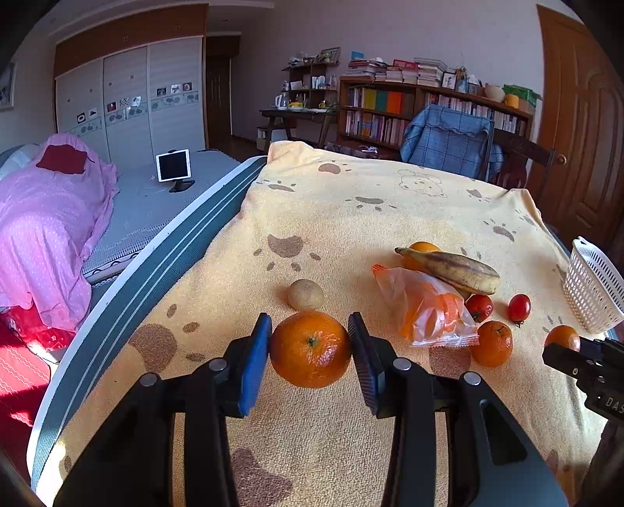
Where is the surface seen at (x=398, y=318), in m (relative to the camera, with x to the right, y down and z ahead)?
(0.064, 0.044, 0.162)

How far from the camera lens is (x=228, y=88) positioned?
13.757ft

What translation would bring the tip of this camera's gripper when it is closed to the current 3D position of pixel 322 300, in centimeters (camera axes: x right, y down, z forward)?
(1.0, -0.1, 5.8)

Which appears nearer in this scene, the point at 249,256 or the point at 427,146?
the point at 249,256

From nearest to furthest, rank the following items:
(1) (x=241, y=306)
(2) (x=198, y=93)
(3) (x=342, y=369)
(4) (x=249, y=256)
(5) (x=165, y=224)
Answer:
(3) (x=342, y=369) → (1) (x=241, y=306) → (4) (x=249, y=256) → (5) (x=165, y=224) → (2) (x=198, y=93)

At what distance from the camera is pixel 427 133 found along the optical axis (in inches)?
46.63

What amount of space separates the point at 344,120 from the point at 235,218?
2.088 meters

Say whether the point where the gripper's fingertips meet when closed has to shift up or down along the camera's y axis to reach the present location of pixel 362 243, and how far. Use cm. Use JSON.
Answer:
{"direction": "up", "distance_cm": 5.1}

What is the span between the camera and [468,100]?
3.338 feet

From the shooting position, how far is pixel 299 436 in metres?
0.114

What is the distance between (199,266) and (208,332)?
6.9 centimetres

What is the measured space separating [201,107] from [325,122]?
211.4cm

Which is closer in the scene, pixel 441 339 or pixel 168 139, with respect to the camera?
pixel 441 339

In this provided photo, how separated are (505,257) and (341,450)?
12.68 inches

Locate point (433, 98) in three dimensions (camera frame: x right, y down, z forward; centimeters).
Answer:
(85.0, -108.5, 121.7)

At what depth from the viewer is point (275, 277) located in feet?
0.732

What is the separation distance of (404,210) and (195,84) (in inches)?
144.01

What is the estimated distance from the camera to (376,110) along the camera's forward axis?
1.647 metres

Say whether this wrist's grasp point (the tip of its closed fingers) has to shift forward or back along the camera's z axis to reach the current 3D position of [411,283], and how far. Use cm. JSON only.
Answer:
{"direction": "forward", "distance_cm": 3.3}

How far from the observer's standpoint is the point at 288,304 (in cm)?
19.8

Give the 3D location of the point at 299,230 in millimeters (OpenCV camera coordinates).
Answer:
(-12, -32, 281)

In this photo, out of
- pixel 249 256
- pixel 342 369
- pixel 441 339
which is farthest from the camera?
pixel 249 256

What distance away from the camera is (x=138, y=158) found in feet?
8.341

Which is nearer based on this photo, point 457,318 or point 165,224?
point 457,318

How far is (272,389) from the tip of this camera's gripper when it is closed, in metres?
0.058

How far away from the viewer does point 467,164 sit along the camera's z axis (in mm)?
1057

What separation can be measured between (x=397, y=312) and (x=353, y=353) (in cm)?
7.7
